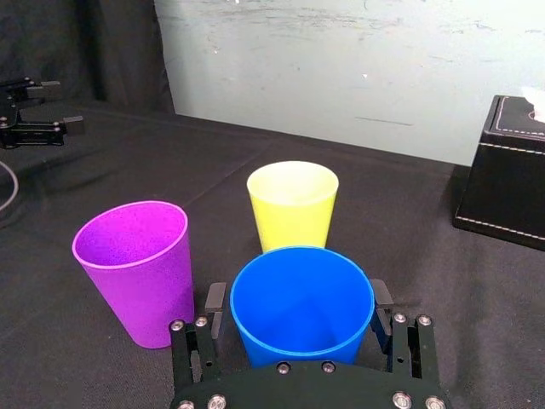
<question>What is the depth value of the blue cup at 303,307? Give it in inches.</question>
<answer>7.7 in.</answer>
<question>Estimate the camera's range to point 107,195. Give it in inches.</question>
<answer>15.5 in.</answer>
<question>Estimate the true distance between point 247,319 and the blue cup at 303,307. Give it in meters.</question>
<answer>0.037 m.</answer>
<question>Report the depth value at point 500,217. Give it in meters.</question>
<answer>0.291 m.</answer>
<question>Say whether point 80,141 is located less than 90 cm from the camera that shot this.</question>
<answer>Yes.</answer>
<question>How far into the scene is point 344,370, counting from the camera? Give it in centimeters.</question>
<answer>12.0 cm.</answer>
